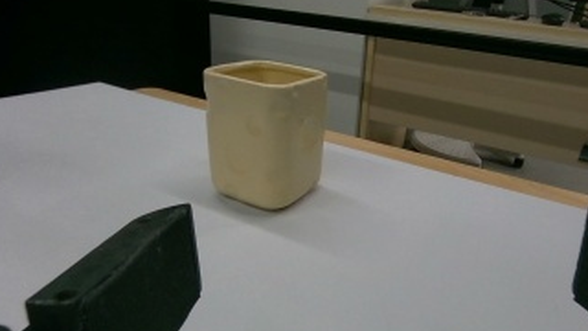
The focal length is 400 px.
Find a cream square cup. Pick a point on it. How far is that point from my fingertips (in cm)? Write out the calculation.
Where the fingertips would meet: at (381, 216), depth ~ 11.2 cm
Cream square cup: at (265, 96), depth ~ 28.9 cm
Forward = object depth - fingertip depth = 28.9 - 11.2 = 17.7 cm
Right of the fingertips ~ -7.0 cm
Down from the fingertips ~ -7.6 cm
Straight-line distance = sqrt(forward**2 + right**2 + down**2) = sqrt(17.7**2 + (-7.0)**2 + (-7.6)**2) = 20.5 cm
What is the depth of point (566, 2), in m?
1.52
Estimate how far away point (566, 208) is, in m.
0.39
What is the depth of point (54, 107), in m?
0.54
